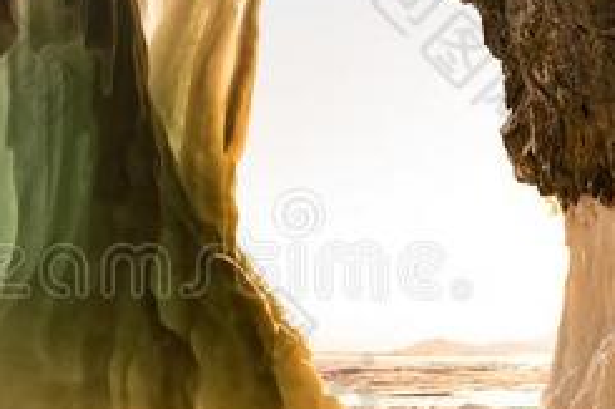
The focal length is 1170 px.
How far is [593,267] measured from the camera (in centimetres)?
1117

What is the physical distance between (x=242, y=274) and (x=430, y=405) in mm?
11255

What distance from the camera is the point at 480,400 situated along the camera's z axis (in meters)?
16.0

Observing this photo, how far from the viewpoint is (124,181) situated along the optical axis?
3781 millimetres

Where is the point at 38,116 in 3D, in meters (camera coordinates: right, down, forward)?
(-0.92, -0.30, 3.95)

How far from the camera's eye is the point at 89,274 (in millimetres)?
3717

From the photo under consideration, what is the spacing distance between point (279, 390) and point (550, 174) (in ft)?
26.9

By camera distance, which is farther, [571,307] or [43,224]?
[571,307]

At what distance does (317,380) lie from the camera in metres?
3.87

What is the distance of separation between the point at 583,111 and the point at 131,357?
7.53 meters

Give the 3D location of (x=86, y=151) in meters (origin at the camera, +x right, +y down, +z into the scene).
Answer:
(-0.74, -0.18, 3.86)

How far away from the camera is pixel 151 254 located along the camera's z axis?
3.78m

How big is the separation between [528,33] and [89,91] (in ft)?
24.1

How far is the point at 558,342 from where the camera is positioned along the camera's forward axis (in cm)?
1170

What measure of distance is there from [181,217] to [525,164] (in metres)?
8.34

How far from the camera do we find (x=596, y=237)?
11194 mm

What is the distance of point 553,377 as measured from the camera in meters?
11.5

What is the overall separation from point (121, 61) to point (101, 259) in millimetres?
664

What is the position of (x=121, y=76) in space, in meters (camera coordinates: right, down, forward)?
(-0.61, -0.42, 3.83)
